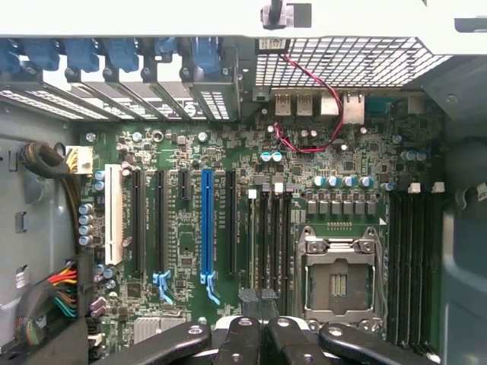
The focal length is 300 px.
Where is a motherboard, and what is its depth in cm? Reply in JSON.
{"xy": [218, 213], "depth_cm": 26.6}
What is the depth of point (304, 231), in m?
0.264
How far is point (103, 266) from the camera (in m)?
0.262
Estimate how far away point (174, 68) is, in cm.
15.6
